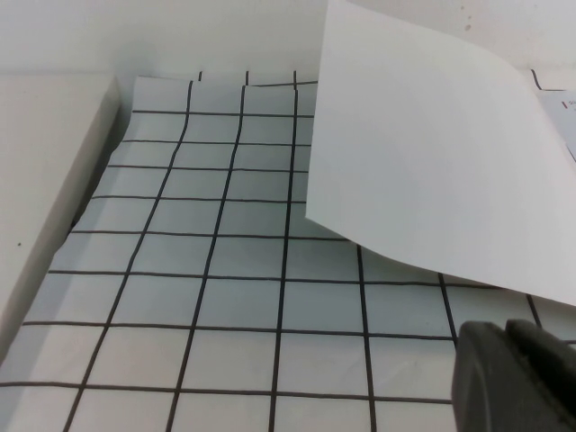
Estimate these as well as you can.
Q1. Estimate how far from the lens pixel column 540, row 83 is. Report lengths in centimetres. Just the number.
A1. 54.5

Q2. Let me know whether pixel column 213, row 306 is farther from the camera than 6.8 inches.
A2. Yes

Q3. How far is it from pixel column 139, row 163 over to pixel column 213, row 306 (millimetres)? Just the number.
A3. 168

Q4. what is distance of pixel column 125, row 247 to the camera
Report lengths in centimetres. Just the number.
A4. 37.8

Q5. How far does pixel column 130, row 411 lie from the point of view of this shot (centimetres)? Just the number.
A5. 28.8

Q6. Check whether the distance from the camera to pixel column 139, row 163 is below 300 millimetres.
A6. No

